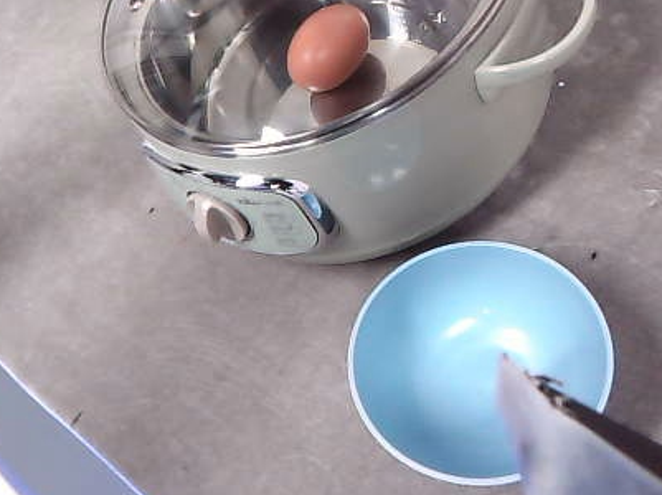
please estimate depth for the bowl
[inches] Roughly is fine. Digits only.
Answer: 16
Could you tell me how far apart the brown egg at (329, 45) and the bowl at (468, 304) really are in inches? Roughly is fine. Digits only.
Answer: 7
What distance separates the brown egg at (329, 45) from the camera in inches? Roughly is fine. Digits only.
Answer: 17
